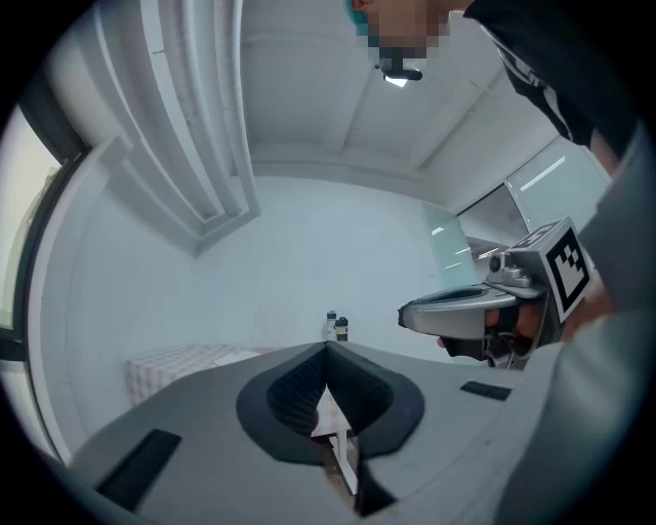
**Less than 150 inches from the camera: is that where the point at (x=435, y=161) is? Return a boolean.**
true

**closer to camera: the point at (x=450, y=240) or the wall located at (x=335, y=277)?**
wall located at (x=335, y=277)

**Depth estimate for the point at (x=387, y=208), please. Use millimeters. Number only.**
1711

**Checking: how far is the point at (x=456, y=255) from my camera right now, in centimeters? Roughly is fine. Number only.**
177

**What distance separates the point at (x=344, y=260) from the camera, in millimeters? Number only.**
1371

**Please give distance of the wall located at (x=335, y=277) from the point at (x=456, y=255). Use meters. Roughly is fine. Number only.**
1.77

